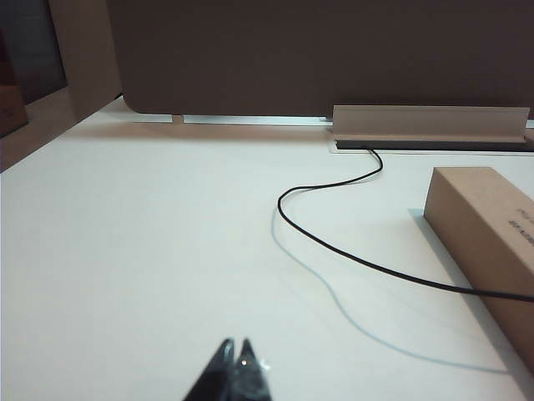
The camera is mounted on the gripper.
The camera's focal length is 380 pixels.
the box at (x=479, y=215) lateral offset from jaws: 19.2 cm right
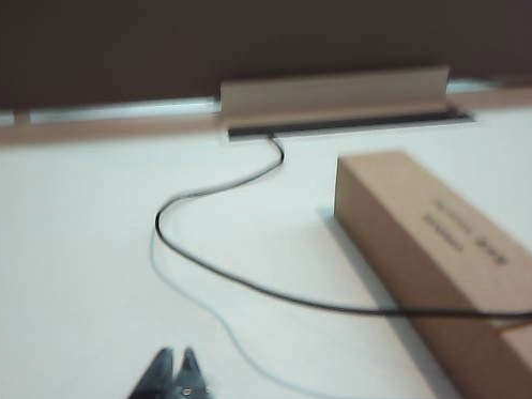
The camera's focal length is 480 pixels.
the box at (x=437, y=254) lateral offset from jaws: 14.7 cm right
